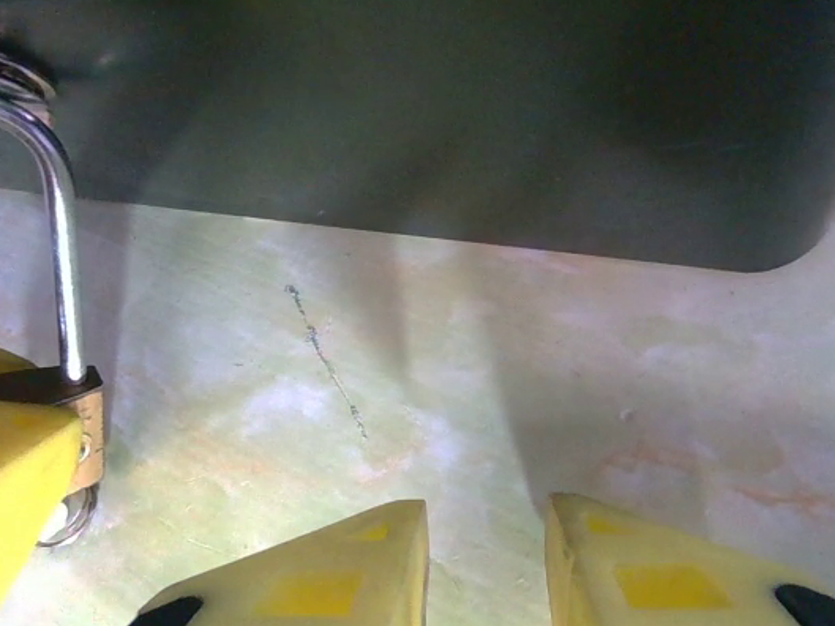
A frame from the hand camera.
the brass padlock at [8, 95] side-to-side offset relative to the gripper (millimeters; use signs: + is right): -69
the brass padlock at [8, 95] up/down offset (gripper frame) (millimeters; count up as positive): 60
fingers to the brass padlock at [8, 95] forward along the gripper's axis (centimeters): 2.1
